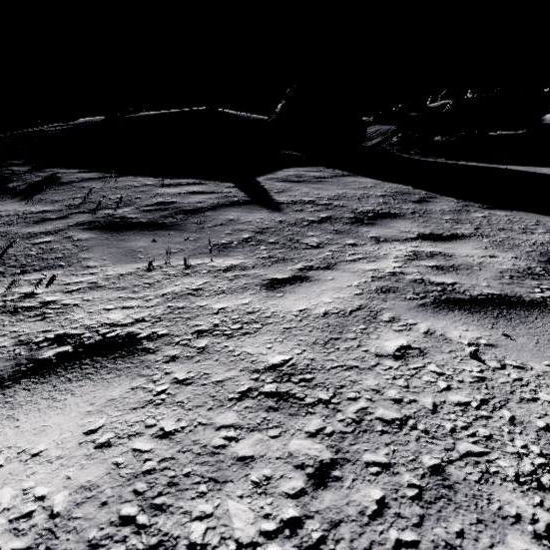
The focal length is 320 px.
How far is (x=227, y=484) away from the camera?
34.3 inches

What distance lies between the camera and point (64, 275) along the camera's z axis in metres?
2.91

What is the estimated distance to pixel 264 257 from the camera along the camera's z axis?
3225 millimetres

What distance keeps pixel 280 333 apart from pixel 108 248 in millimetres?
2815

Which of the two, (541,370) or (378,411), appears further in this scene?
(541,370)

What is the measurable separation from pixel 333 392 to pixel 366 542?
493 millimetres

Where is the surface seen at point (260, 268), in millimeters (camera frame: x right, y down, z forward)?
(-128, -66, 2830)

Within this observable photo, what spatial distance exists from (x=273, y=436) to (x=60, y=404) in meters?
0.78

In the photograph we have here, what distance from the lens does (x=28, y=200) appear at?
6.00 metres

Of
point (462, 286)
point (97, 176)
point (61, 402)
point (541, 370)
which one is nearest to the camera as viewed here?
point (61, 402)

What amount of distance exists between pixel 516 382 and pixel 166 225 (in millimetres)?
4014

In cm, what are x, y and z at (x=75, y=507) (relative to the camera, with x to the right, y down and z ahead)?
(-48, 57, 82)

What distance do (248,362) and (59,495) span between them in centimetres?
71

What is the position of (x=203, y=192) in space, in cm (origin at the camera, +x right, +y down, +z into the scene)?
(-134, -156, 598)

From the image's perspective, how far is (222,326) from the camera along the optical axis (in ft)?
5.67

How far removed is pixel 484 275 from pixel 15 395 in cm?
298

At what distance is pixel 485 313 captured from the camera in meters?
1.85

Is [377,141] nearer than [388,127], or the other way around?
[377,141]

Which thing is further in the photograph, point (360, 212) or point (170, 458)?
point (360, 212)

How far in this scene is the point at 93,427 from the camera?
1069mm

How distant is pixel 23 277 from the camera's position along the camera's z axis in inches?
115

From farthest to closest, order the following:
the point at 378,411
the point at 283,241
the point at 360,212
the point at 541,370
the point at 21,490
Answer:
the point at 360,212, the point at 283,241, the point at 541,370, the point at 378,411, the point at 21,490

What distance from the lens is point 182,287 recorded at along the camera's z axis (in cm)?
241
